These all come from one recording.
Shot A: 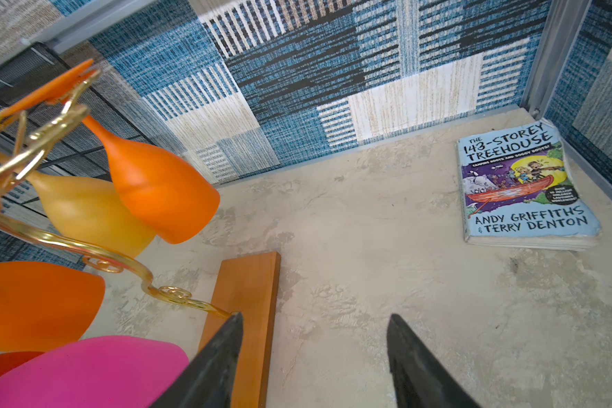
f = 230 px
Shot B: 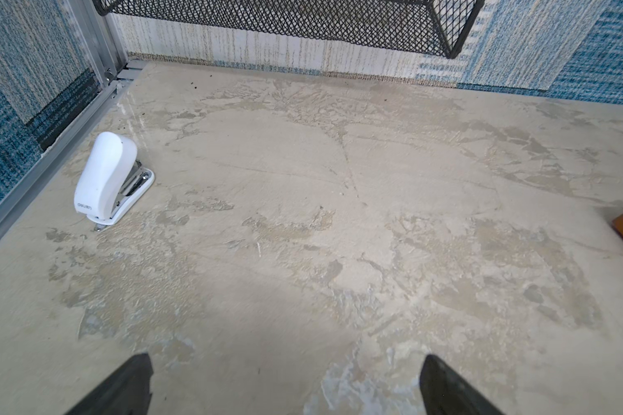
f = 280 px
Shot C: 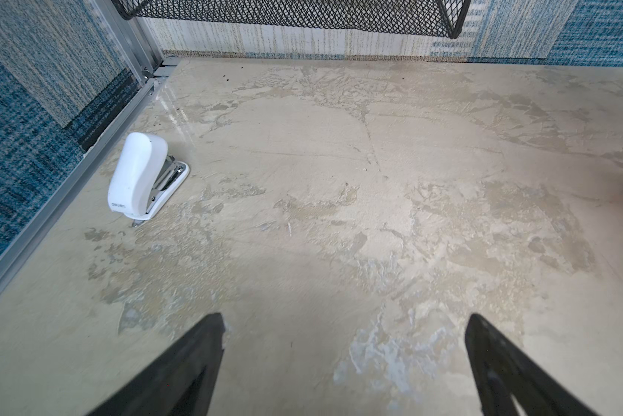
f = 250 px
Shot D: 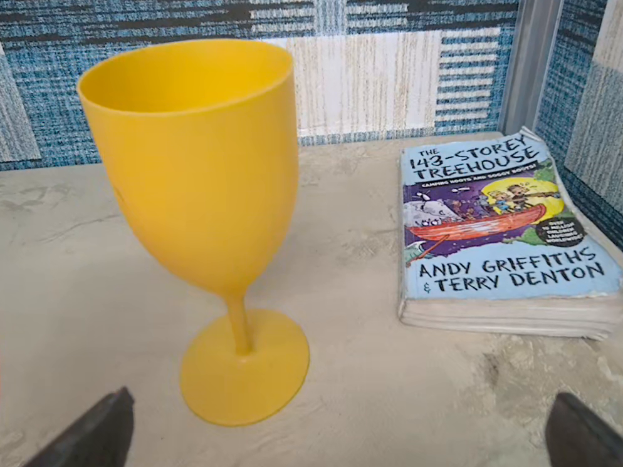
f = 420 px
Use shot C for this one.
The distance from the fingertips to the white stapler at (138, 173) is 19 centimeters.
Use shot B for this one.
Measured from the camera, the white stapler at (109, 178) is 19 centimeters away.
